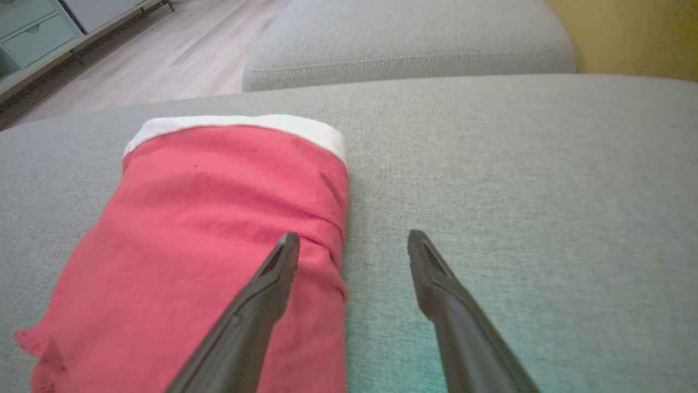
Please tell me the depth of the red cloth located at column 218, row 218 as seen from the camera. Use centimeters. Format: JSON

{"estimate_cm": 12.2}

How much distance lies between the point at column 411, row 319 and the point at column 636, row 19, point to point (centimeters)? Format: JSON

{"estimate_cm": 48.4}

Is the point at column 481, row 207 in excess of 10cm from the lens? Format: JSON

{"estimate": true}

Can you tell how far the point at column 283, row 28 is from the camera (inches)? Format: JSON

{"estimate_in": 19.0}

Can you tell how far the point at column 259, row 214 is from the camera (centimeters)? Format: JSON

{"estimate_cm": 12.3}

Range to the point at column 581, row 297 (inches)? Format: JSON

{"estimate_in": 4.9}

